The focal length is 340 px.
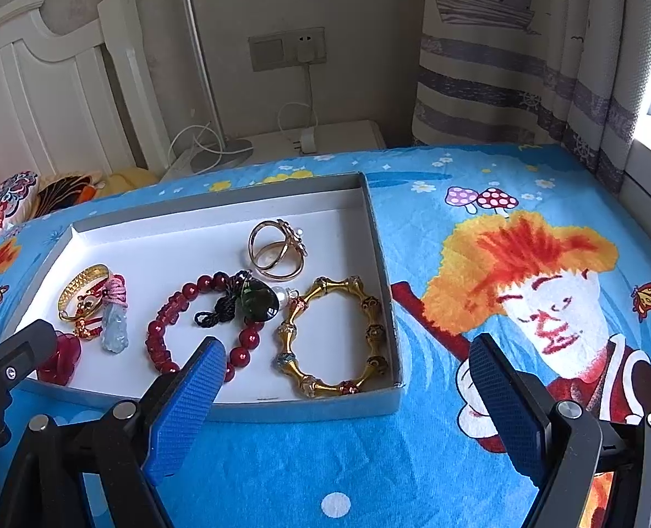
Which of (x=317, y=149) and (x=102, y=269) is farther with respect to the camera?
(x=317, y=149)

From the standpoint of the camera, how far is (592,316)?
162 mm

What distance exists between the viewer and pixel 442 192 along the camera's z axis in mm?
271

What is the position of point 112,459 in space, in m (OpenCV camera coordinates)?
(-0.046, 0.042, 0.053)

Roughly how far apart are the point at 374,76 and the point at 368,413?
0.769 m

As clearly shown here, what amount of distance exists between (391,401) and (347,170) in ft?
0.762

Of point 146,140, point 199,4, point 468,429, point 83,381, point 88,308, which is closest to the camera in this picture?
point 468,429

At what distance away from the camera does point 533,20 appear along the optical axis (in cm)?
32.6

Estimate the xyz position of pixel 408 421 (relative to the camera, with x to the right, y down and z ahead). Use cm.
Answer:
(3.8, 7.5, 14.6)

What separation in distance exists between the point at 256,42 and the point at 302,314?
72.1cm

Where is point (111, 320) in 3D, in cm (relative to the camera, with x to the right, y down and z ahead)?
(-14.5, 3.9, 19.5)

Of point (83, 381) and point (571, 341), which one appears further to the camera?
point (83, 381)

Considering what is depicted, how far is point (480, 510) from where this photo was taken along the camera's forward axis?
0.351 ft

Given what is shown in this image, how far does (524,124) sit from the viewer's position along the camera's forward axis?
425 millimetres

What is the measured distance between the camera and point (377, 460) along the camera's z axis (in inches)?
5.28

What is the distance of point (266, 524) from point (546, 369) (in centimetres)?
15.9

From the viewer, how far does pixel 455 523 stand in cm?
10.5

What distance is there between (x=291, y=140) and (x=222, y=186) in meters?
0.478

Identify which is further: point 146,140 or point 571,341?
point 146,140

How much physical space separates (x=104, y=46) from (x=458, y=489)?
39.71 inches

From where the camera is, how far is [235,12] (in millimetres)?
597

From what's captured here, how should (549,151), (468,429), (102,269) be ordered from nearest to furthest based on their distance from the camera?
(468,429) → (102,269) → (549,151)

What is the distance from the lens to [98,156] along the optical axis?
77.8cm
